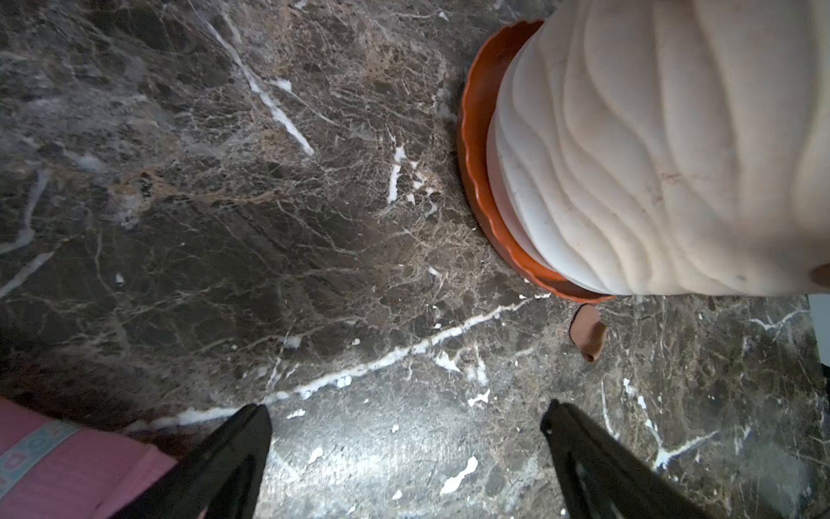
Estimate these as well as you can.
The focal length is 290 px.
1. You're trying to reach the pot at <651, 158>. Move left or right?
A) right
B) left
A) right
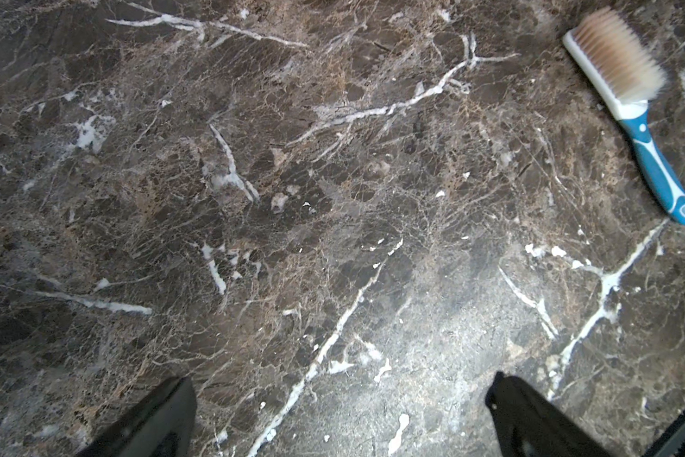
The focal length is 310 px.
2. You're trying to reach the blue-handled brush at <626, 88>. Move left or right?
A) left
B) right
B) right
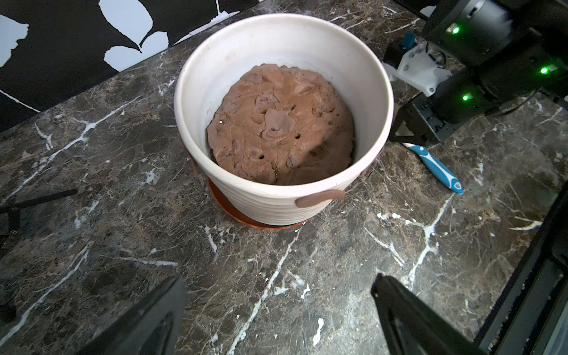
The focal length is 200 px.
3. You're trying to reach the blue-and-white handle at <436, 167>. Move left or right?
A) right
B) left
A) right
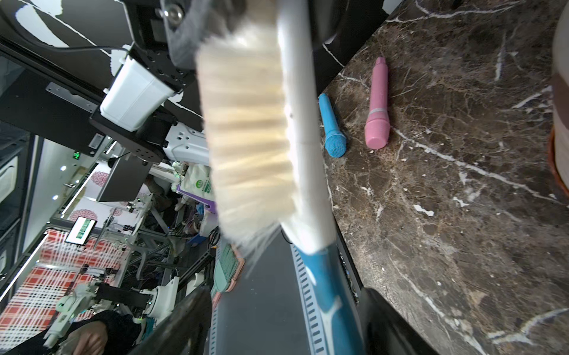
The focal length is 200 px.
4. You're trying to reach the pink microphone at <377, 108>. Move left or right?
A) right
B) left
A) right
